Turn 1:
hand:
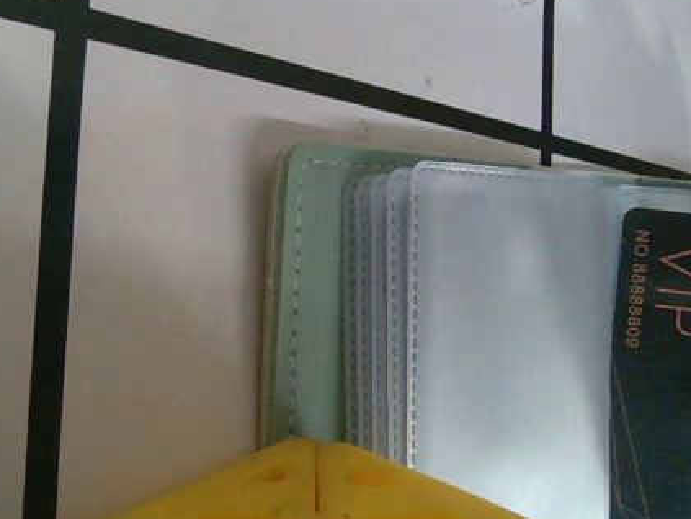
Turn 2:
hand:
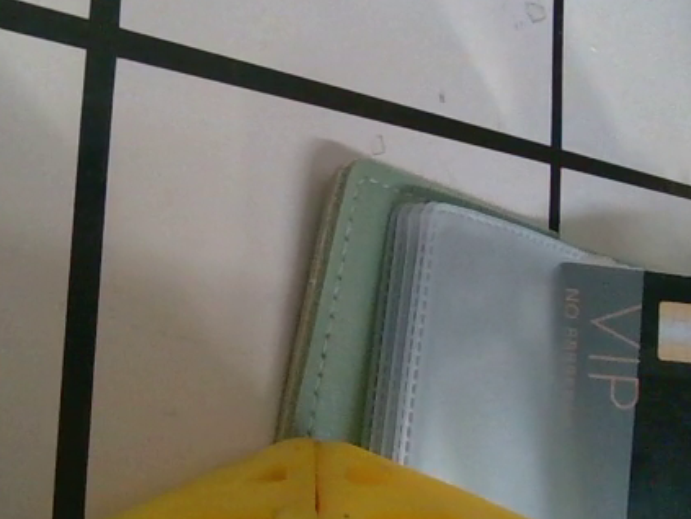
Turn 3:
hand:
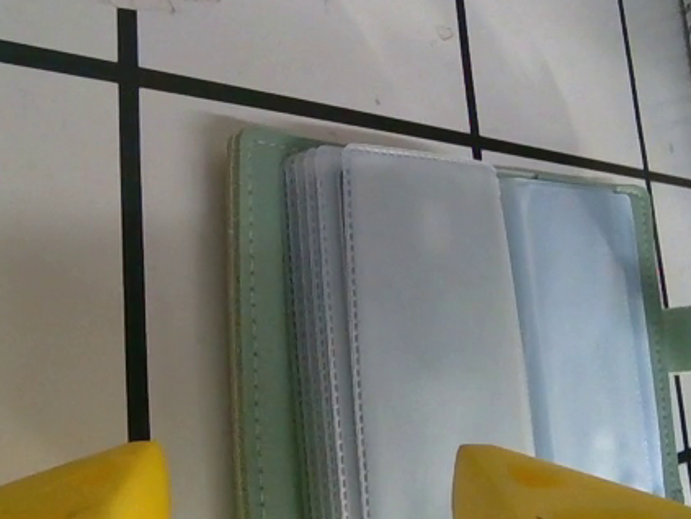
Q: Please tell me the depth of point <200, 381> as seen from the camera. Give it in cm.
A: 11.6 centimeters
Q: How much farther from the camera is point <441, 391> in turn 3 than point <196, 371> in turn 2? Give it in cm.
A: 4.4 centimeters
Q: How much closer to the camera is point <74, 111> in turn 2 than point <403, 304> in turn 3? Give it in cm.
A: 5.2 centimeters
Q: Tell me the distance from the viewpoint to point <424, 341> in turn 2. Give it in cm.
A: 9.7 centimeters
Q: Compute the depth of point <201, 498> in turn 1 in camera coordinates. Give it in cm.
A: 7.3 centimeters
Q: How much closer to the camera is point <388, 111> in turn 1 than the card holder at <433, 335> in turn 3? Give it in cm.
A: 2.3 centimeters
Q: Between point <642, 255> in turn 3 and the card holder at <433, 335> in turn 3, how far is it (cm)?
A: 11.1 centimeters
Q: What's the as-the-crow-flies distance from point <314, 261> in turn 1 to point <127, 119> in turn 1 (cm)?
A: 3.3 centimeters
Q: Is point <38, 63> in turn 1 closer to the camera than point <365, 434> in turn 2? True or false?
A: true
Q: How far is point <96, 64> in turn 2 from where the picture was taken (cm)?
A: 8.0 centimeters
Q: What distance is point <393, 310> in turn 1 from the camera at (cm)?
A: 9.3 centimeters
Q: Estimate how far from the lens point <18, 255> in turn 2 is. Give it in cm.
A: 7.4 centimeters
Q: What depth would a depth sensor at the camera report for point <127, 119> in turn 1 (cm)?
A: 8.2 centimeters
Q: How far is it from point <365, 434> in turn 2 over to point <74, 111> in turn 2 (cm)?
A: 6.1 centimeters
